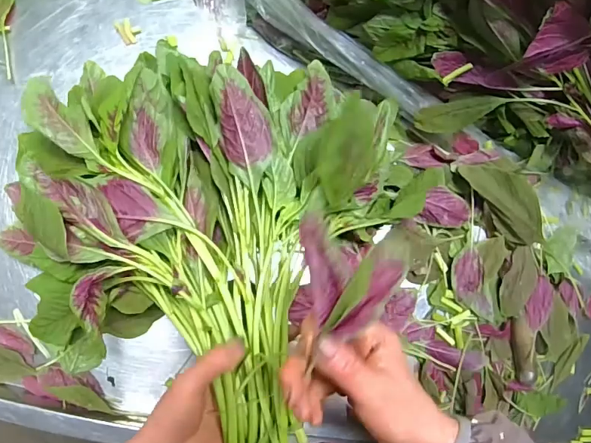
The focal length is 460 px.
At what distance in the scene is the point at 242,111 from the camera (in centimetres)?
34.3

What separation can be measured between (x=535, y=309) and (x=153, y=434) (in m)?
0.41

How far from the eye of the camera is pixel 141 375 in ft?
1.31

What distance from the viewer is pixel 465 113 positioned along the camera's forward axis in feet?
1.39

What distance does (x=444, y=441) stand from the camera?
0.887 ft

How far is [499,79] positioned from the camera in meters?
0.39

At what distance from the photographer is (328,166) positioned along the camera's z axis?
0.33m

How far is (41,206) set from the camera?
0.30 metres

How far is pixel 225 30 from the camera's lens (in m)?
0.44

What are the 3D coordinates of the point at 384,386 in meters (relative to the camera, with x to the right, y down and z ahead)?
(0.058, 0.096, 0.265)

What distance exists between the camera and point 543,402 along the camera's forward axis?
1.525 ft

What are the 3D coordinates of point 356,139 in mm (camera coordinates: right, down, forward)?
(48, -62, 348)

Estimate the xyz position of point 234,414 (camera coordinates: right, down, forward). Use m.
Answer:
(-0.040, 0.138, 0.312)

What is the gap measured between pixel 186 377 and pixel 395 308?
23.0 centimetres
